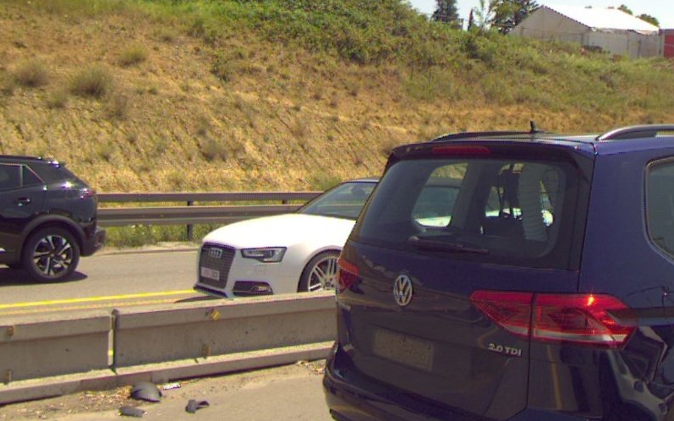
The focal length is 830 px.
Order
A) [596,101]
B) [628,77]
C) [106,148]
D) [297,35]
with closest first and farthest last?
[106,148] → [297,35] → [596,101] → [628,77]

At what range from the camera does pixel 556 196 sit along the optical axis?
2.76m

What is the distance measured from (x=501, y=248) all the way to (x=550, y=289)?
0.49 m

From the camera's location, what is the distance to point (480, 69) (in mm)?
30834

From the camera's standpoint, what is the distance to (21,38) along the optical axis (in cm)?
2182

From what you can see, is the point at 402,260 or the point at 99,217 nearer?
the point at 402,260

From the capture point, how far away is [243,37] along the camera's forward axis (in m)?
26.7

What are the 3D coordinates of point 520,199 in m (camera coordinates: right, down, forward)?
(0.66, -0.04, 3.03)

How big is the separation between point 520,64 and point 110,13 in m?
16.0

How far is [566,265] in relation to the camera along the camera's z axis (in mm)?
2741

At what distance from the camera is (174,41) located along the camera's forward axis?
25003mm

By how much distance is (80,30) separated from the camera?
77.2 ft

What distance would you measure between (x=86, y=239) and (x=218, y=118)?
477 inches

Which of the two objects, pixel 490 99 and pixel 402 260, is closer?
pixel 402 260

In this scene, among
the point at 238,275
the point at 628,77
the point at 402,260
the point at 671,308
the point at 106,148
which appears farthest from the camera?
the point at 628,77

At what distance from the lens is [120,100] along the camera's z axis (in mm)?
20848

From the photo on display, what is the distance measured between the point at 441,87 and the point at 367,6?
16.5ft

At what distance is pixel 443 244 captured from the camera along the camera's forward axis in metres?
2.49

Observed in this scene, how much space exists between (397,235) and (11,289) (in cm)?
796

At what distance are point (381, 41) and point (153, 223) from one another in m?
16.3

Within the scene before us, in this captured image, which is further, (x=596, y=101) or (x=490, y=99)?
(x=596, y=101)

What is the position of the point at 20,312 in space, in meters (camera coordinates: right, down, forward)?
(-3.02, 0.93, 7.95)

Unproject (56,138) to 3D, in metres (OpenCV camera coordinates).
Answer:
(-6.49, -1.62, 19.02)
